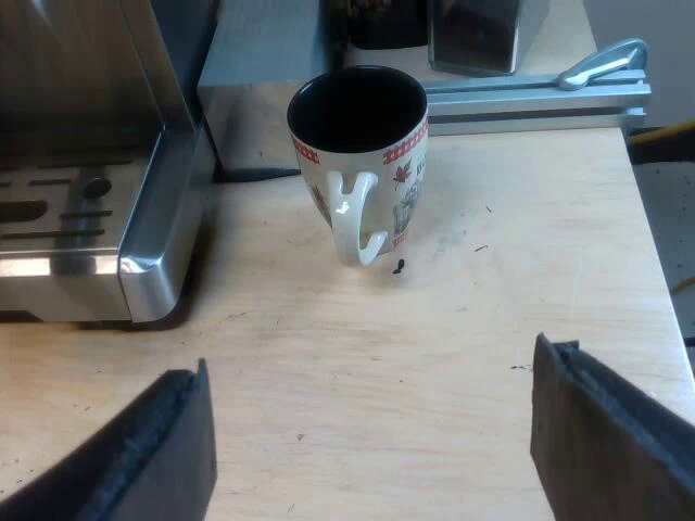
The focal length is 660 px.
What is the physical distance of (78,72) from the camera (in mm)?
437

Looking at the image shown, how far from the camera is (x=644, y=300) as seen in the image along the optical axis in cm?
40.7

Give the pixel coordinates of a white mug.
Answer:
(363,152)

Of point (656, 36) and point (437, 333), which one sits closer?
point (437, 333)

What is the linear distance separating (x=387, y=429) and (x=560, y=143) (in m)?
0.272

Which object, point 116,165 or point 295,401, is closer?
point 295,401

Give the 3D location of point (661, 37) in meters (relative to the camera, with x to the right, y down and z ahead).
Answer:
(0.651, -0.503, 1.431)

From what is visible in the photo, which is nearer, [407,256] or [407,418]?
[407,418]

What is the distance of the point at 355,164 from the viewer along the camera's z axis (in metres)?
0.370

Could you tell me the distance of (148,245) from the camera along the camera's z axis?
0.398 meters

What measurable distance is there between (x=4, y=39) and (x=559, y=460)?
44.0 centimetres

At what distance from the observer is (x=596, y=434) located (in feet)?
0.301

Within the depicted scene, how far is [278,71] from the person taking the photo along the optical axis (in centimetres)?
46.5

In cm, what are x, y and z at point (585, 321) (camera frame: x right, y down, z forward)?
(13.7, 3.0, 39.9)

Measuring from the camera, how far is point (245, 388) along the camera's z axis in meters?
0.391

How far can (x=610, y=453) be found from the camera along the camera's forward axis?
0.288 feet

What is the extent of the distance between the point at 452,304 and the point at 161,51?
244mm

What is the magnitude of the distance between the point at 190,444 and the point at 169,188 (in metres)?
0.353

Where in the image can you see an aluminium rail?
(543, 98)
